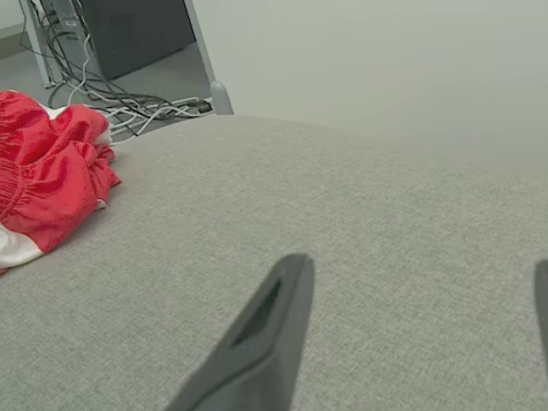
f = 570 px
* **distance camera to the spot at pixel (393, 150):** 49 centimetres.
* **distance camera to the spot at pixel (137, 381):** 29 centimetres.
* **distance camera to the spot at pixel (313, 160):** 48 centimetres.
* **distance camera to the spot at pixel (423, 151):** 48 centimetres.
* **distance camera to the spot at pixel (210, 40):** 115 centimetres.
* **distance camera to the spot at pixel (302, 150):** 52 centimetres.
